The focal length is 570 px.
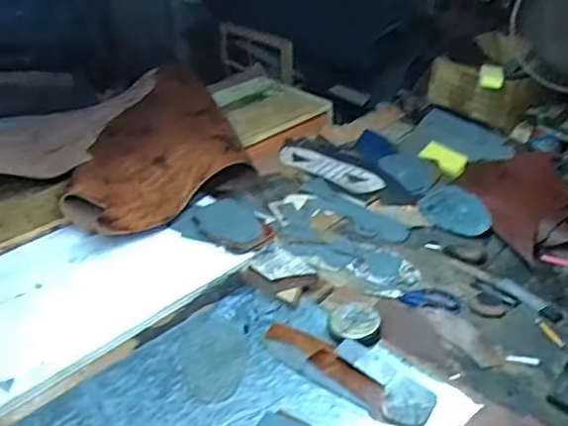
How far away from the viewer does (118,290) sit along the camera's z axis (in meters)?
0.94

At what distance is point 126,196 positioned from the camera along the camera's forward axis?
3.415 feet

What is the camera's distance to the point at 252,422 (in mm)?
717

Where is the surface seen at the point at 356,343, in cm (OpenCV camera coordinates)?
(10.3, 18.4, 80.0)

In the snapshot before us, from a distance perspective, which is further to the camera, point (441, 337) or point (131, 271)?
point (131, 271)

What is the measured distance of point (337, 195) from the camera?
120.7 cm

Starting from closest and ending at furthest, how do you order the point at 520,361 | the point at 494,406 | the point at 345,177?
the point at 494,406 < the point at 520,361 < the point at 345,177

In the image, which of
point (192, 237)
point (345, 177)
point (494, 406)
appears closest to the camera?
point (494, 406)

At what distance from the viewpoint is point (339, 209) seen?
1169mm

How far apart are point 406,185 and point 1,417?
87.0cm

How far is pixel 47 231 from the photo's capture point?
1033 millimetres

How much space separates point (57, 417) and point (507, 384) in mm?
600

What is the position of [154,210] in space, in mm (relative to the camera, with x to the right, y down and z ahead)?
(-235, -5, 1033)

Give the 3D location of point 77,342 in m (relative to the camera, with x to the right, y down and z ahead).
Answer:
(-0.306, 0.192, 0.842)

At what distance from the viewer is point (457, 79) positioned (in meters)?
1.41

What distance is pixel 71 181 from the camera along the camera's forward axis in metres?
1.05

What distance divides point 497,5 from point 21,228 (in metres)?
1.30

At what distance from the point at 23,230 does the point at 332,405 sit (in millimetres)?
652

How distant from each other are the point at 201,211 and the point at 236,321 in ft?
0.90

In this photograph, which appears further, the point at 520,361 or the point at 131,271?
the point at 131,271

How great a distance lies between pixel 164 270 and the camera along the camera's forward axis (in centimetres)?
97.6

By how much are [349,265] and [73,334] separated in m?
0.47
